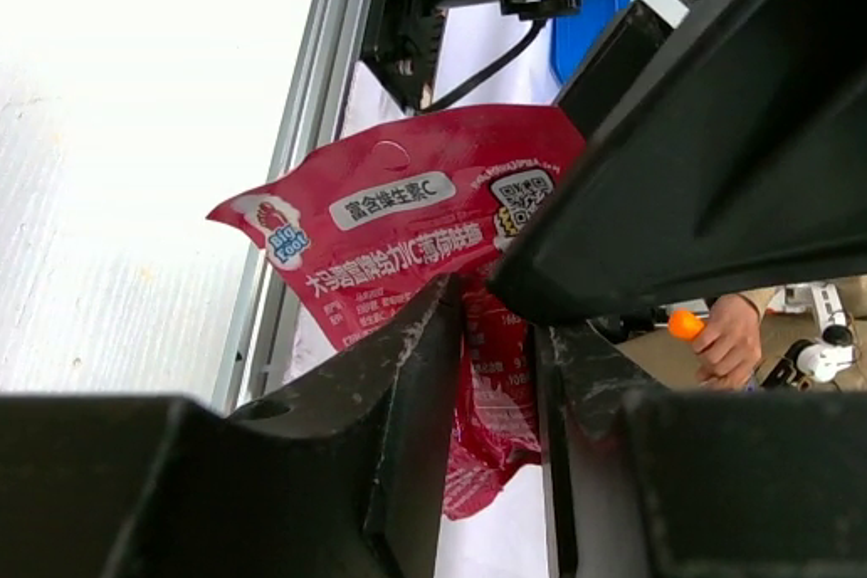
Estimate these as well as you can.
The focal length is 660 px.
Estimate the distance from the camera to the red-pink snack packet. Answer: About 5.2 inches
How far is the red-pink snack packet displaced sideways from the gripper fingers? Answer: 0.7 inches to the left
